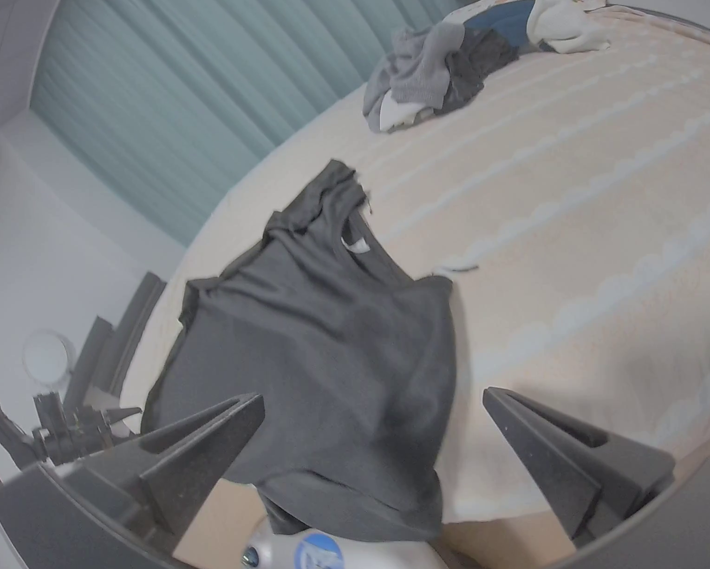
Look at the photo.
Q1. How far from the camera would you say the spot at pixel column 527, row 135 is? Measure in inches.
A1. Around 7.3in

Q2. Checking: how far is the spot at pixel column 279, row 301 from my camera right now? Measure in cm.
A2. Around 27.5cm

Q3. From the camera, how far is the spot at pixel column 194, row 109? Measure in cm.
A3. Around 128.6cm

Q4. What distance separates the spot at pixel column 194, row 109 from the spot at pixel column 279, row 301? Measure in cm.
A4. Around 194.1cm

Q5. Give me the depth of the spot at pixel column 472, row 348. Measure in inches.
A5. Around 5.2in

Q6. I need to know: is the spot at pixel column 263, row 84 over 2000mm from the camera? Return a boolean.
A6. False

